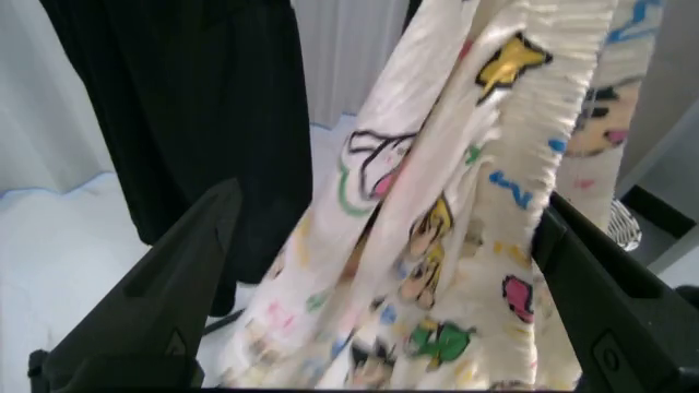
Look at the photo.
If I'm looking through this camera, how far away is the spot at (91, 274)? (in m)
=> 0.905 m.
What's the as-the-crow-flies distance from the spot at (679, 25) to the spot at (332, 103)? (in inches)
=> 43.1 in.
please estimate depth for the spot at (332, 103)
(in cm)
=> 141.6 cm.
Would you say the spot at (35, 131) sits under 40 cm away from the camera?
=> No.
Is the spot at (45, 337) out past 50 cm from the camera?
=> Yes.
